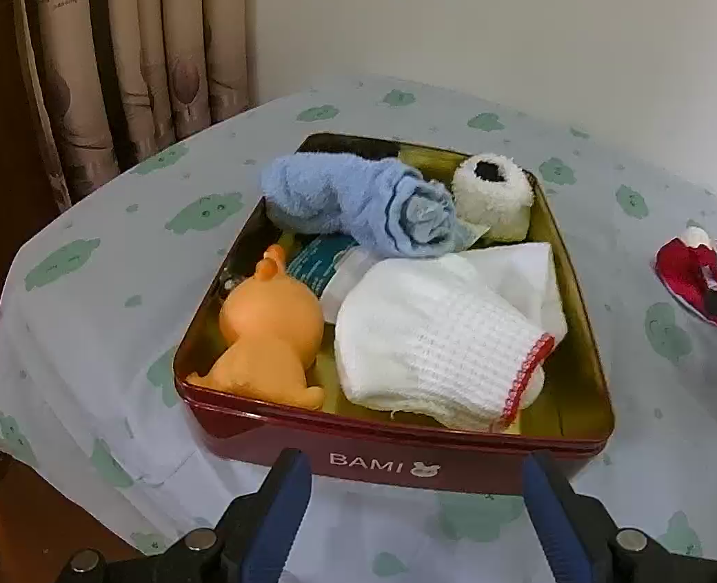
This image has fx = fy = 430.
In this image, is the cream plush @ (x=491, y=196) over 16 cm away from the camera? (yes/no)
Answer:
Yes
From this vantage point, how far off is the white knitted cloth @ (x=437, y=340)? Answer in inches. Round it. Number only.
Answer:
7
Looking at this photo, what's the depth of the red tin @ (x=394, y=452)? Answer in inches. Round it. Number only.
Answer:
6
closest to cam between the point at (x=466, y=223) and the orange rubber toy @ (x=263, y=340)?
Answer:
orange rubber toy @ (x=263, y=340)
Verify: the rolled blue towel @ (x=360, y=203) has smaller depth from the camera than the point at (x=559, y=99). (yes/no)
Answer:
Yes
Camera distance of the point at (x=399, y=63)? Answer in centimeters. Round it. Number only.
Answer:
63
